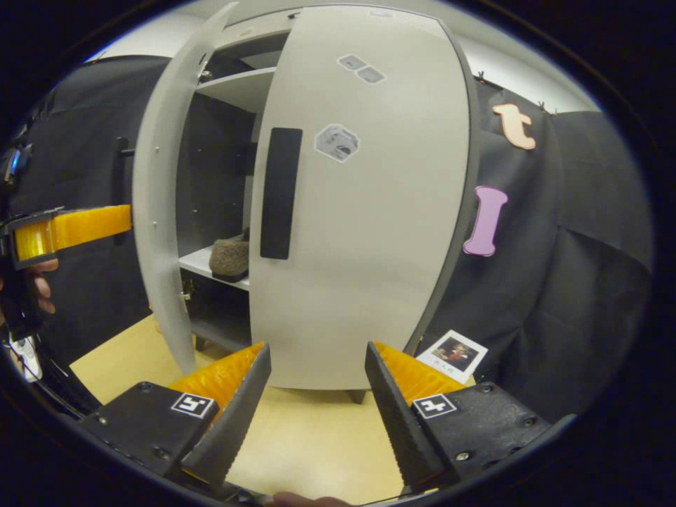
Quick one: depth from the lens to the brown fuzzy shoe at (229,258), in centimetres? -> 34.2 centimetres
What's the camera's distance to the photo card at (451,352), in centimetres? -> 58.8 centimetres
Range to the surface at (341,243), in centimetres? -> 24.2 centimetres
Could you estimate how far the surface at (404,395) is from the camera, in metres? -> 0.079 metres
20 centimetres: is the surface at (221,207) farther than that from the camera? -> yes
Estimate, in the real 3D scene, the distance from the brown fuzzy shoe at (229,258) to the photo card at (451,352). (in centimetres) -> 69.4 centimetres
